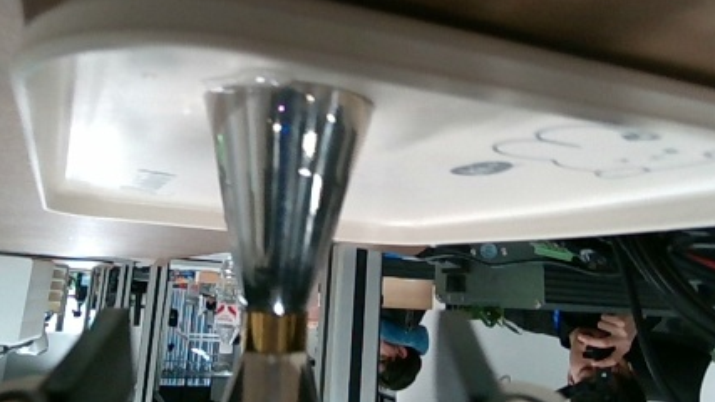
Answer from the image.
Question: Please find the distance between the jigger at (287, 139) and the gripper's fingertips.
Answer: 67 millimetres in a straight line.

